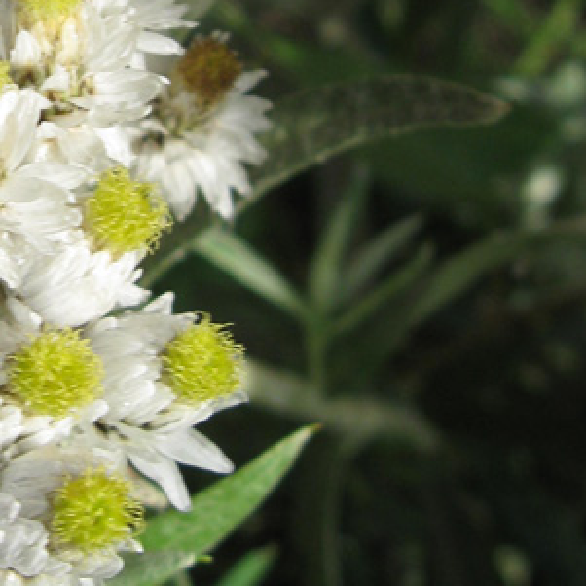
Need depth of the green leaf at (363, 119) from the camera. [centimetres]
Roughly 9.9 centimetres.
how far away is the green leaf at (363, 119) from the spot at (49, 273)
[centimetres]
They're about 2.2 centimetres apart.
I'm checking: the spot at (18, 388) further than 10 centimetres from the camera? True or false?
false
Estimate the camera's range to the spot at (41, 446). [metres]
The spot at (41, 446) sits about 0.084 metres away.
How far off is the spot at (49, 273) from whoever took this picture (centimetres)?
8.5 centimetres from the camera.
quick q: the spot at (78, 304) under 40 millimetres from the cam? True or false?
false
